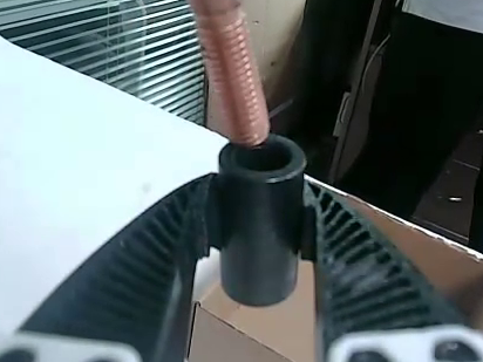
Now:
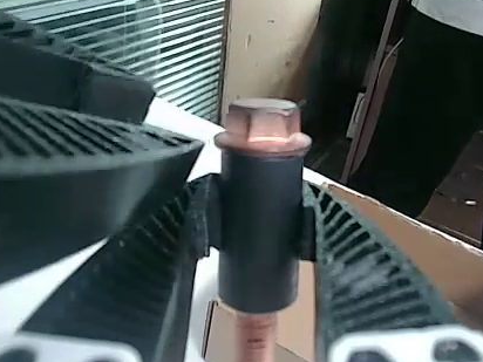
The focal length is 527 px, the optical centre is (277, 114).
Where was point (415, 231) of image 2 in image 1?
[399, 228]
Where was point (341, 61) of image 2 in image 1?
[326, 61]
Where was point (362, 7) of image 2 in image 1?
[347, 7]
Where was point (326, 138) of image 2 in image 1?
[312, 137]
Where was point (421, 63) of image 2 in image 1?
[405, 62]
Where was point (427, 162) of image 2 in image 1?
[412, 160]
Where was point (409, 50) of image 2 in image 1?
[393, 50]
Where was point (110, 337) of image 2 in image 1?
on the gripper
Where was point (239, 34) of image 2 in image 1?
hidden
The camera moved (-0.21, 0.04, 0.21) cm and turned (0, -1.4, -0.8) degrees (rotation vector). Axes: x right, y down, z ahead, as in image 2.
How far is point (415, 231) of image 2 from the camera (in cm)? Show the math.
Same point in image 1: (399, 228)
Lens distortion: small
Corrected for the turn = (399, 228) rotated by (0, 1.4, 0.8) degrees = (411, 230)
Parallax in x = 411 - 415 = -4 px, too small to triangulate
Depth: about 38.3 cm
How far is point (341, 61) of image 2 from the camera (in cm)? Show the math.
Same point in image 1: (326, 61)
Lens distortion: small
Corrected for the turn = (326, 61) rotated by (0, 1.4, 0.8) degrees = (340, 62)
Parallax in x = 340 - 341 = -1 px, too small to triangulate
Depth: about 171.7 cm
